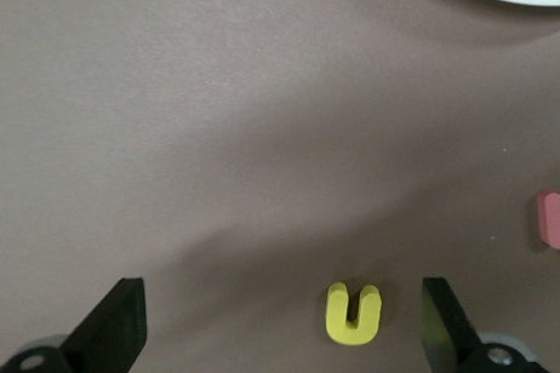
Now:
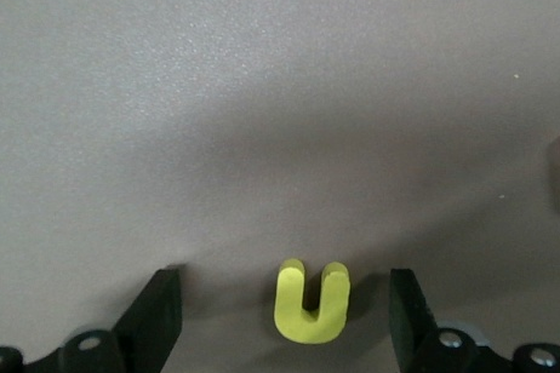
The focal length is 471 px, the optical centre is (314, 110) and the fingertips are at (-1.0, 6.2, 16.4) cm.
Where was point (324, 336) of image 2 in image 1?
[362, 339]
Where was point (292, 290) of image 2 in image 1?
[339, 306]
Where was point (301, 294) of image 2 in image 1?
[345, 309]
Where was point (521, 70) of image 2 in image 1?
[508, 146]
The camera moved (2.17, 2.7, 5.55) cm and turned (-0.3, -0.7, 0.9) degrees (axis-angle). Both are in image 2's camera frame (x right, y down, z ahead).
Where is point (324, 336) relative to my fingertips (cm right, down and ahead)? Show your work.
Match in image 1: (362, 339)
Lens distortion: small
Corrected for the turn = (362, 339) rotated by (0.3, 0.7, -0.9) degrees = (371, 335)
Shift in x = 371 - 324 = 47 px
Pixels from centre = 371 - 314 = 57 px
Depth = (focal length * move right - pixels from centre * move ahead) / shift = (471 * 2.17 - 57 * 5.55) / 47 = (1022.07 - 316.35) / 47 = 705.72 / 47 = 15.0 cm
Right of the camera = (x - centre x) * depth / focal length = (324 - 314) * 15.0 / 471 = 0.3 cm
Down from the camera = (y - centre y) * depth / focal length = (336 - 110) * 15.0 / 471 = 7.2 cm
Offset = (right, down, depth) - fingertips = (0.3, 7.2, 15.0) - (-1.0, 6.2, 16.4) = (1.3, 1.0, -1.4) cm
Would the fingertips close on that exact spot? yes
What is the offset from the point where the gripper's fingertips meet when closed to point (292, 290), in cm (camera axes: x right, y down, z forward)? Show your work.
Match in image 1: (339, 306)
Lens distortion: small
Corrected for the turn = (339, 306) rotated by (0.3, 0.7, -0.9) degrees = (348, 303)
Shift in x = 348 - 292 = 56 px
Pixels from centre = 348 - 314 = 34 px
Depth = (focal length * move right - pixels from centre * move ahead) / shift = (471 * 2.17 - 34 * 5.55) / 56 = (1022.07 - 188.7) / 56 = 833.37 / 56 = 14.9 cm
Right of the camera = (x - centre x) * depth / focal length = (292 - 314) * 14.9 / 471 = -0.7 cm
Down from the camera = (y - centre y) * depth / focal length = (290 - 110) * 14.9 / 471 = 5.7 cm
Offset = (right, down, depth) - fingertips = (-0.7, 5.7, 14.9) - (-1.0, 6.2, 16.4) = (0.3, -0.5, -1.5) cm
Would the fingertips close on that exact spot? yes
